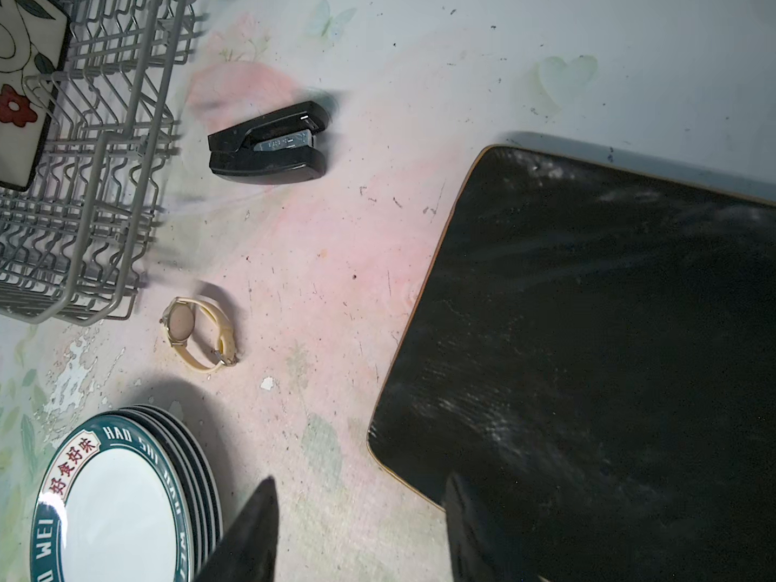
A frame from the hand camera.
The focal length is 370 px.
Q1. If I'm the end effector, what's the offset to the black stapler at x=264, y=152 from my fingertips? Answer in centimeters.
A1. 7.3 cm left, 4.6 cm up, 23.8 cm forward

Q2. If I'm the end effector, what's the offset to the round plate at x=112, y=535 from my fingertips? Answer in centimeters.
A2. 20.0 cm left, 21.8 cm down, 11.8 cm forward

